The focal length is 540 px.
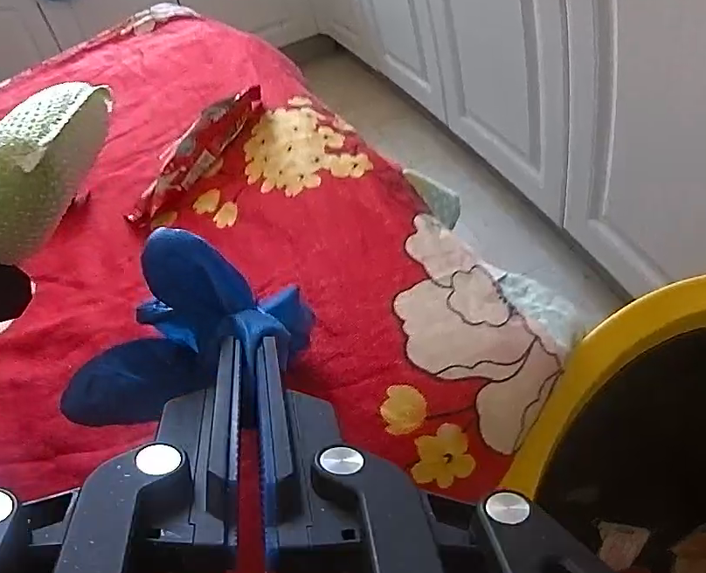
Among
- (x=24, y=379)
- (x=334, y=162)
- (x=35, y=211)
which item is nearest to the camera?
(x=35, y=211)

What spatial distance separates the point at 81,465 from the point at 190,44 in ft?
1.333

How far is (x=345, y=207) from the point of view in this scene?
0.813ft

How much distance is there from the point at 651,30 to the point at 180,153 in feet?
1.679

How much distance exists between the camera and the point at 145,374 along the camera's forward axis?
135 mm

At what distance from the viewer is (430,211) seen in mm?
261

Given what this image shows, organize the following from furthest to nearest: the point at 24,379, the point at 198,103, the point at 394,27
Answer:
1. the point at 394,27
2. the point at 198,103
3. the point at 24,379

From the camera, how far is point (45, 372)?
22.0 cm

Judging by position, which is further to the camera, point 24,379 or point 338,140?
point 338,140

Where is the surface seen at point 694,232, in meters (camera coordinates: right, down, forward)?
(0.422, -0.049, 0.557)

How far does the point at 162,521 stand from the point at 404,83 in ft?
4.334

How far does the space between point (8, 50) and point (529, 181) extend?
1.532 metres

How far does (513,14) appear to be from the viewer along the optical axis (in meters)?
0.706

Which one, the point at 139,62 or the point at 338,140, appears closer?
the point at 338,140

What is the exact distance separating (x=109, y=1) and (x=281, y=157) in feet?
4.906

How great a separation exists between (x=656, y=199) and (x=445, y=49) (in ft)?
1.824

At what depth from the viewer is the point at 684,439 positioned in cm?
30.8

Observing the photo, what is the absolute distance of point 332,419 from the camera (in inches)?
3.87

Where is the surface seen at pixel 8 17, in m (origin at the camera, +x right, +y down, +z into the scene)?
(-1.030, -0.818, 1.234)

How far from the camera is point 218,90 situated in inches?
14.50

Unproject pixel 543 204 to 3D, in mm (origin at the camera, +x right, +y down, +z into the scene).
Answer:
(341, -133, 899)

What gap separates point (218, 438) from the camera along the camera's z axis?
89mm

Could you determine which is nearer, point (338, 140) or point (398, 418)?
point (398, 418)
